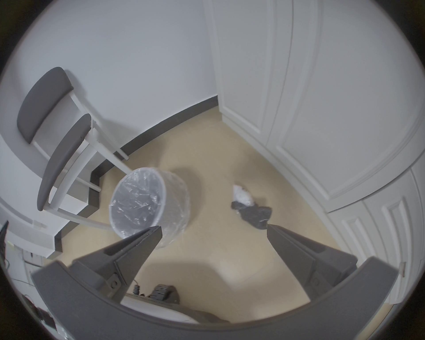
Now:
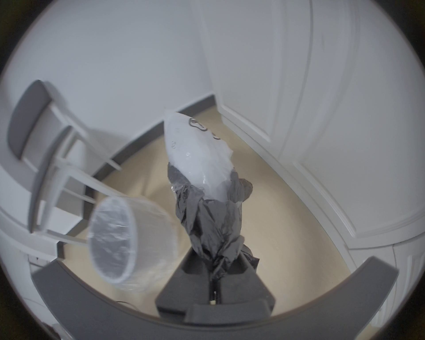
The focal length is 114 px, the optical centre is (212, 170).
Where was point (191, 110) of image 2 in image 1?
[196, 109]
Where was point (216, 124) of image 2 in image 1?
[217, 122]
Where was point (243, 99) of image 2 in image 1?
[240, 102]
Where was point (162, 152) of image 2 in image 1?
[170, 144]
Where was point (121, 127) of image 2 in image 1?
[134, 121]
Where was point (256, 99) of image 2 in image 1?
[250, 103]
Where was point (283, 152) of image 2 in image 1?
[269, 140]
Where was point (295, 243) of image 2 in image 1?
[283, 210]
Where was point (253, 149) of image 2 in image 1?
[247, 141]
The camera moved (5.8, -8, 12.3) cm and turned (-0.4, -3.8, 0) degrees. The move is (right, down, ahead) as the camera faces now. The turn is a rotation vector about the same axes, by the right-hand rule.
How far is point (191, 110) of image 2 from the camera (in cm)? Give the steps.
Match in image 1: (196, 109)
Lens distortion: too large to triangulate
Estimated depth ≈ 70.7 cm
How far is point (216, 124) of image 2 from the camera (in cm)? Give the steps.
Match in image 1: (217, 122)
Lens distortion: small
Corrected for the turn = (217, 122) rotated by (0.4, 3.8, 0) degrees = (225, 121)
Parallax in x = 225 - 216 = 9 px, too small to triangulate
Estimated depth ≈ 65.9 cm
